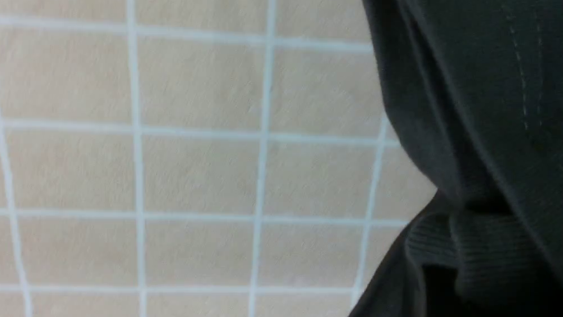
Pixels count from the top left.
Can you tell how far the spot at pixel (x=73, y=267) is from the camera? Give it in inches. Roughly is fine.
8 inches.
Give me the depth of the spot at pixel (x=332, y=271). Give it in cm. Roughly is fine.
23 centimetres.
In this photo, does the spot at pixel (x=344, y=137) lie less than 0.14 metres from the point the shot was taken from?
Nope.
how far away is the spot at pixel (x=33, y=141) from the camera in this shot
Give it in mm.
188 millimetres.
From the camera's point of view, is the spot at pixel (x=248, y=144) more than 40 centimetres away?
Nope.
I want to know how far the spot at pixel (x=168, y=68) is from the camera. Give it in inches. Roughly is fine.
7 inches.
